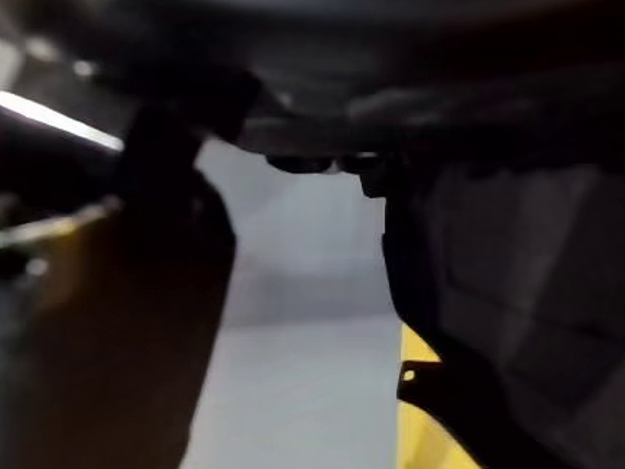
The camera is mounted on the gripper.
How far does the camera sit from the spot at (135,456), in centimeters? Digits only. 6.3
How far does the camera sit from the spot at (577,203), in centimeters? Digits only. 11.7
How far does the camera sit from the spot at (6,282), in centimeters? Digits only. 4.5
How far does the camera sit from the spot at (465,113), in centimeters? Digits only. 6.4
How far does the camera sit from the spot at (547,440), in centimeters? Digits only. 11.7
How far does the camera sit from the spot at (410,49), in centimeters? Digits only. 4.9
